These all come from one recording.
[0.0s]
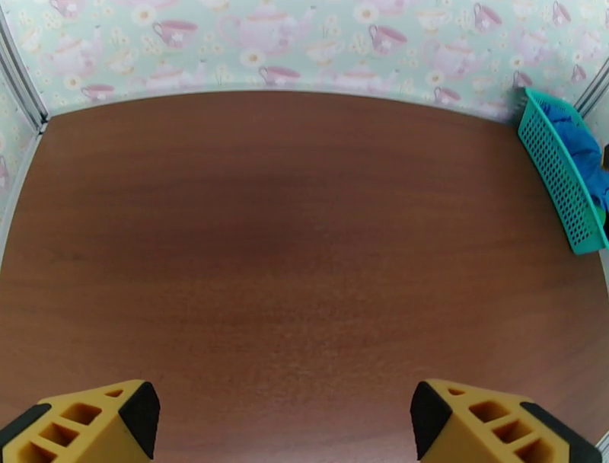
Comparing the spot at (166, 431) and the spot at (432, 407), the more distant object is the spot at (166, 431).
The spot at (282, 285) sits 336 mm from the camera.
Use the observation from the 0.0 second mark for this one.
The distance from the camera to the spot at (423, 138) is 450 mm.
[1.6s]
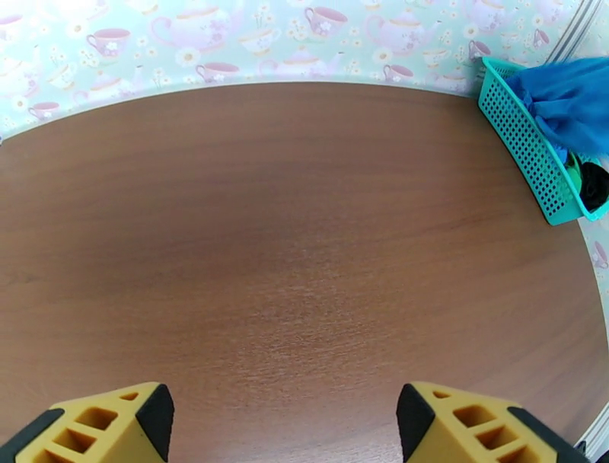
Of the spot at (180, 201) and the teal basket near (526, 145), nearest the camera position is the spot at (180, 201).
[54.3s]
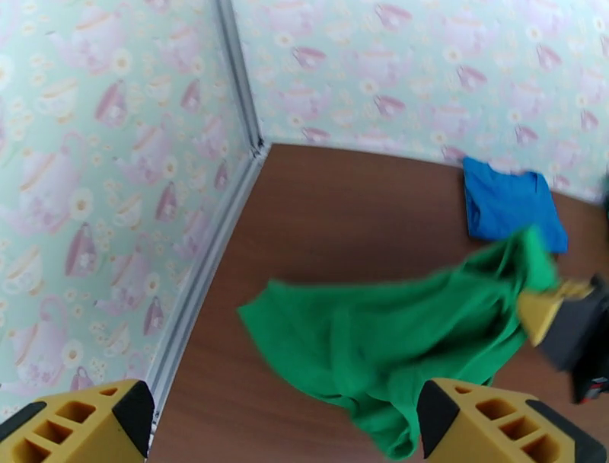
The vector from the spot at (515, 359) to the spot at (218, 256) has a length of 528 mm.
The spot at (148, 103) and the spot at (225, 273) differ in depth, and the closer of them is the spot at (148, 103).
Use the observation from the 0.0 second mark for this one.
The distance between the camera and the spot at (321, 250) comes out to 357 mm.
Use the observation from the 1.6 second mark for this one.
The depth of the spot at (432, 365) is 305 mm.
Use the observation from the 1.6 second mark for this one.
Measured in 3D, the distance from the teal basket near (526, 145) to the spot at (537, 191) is 83 mm.
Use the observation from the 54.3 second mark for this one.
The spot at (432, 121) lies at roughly 581 mm from the camera.
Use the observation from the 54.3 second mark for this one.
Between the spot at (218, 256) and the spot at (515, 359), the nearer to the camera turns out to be the spot at (515, 359).
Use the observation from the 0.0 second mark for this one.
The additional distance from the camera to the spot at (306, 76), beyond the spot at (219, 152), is 74 mm.
